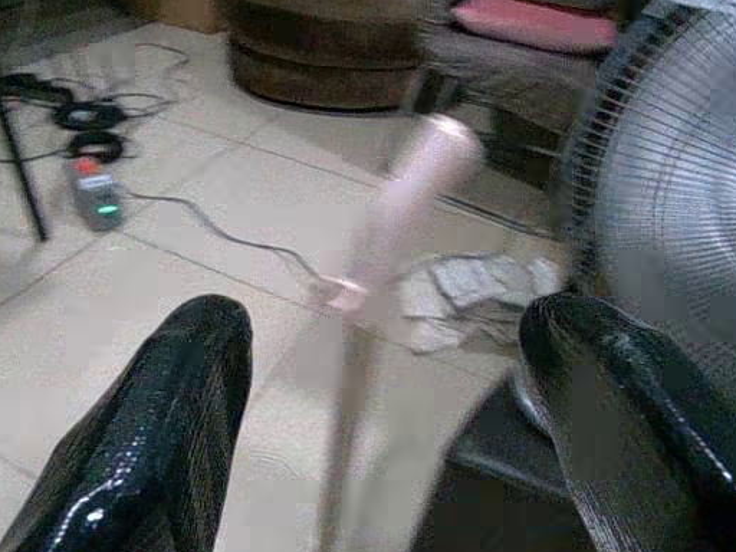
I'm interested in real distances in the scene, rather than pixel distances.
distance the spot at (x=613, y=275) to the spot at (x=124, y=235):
108.7 centimeters
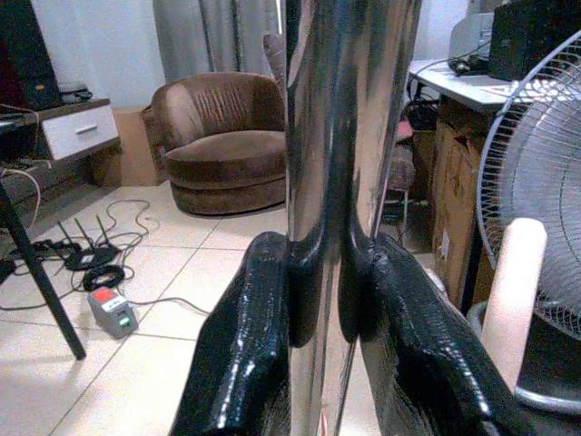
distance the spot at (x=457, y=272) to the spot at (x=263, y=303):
105.6 centimeters
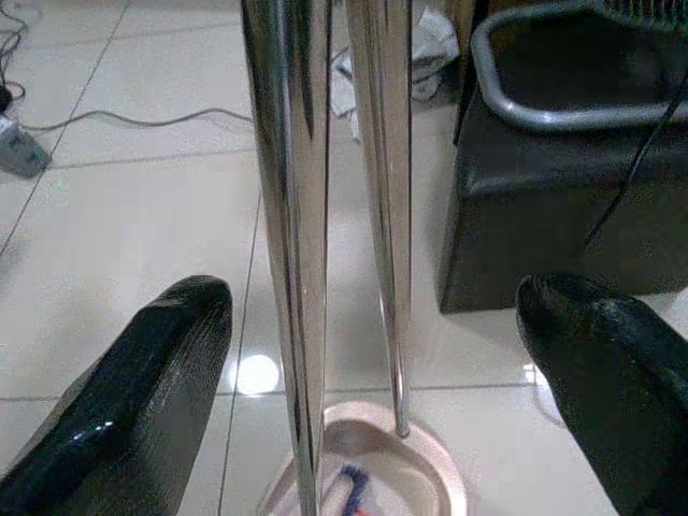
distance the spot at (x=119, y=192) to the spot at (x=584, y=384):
105.3 centimeters
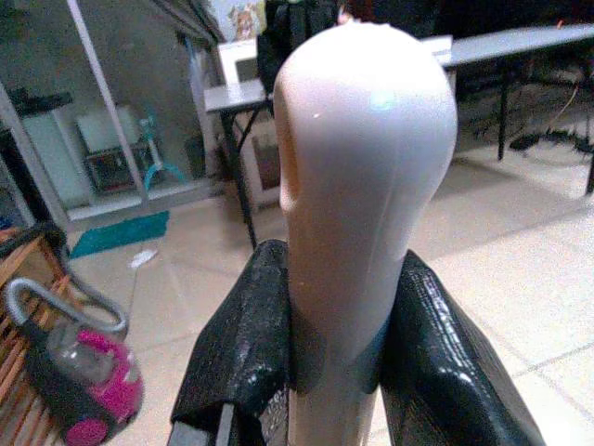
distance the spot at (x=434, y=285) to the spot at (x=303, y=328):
2.5 centimeters
